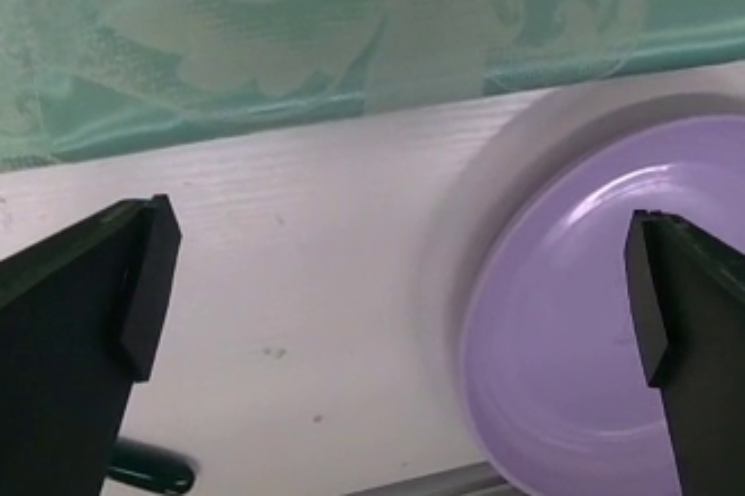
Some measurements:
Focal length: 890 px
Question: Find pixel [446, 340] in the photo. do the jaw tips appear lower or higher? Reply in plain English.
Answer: In the photo, the jaw tips appear higher than pixel [446, 340].

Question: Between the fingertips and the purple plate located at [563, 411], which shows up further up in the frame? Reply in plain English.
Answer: In the frame, the fingertips appear further up.

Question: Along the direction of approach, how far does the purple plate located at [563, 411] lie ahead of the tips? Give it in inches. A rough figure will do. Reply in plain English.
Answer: Ignoring sideways offset, the purple plate is ahead of the fingertips along the gripper's axis by 3 in.

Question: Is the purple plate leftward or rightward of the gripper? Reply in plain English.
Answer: To grasp the purple plate, the jaws have to slide right.

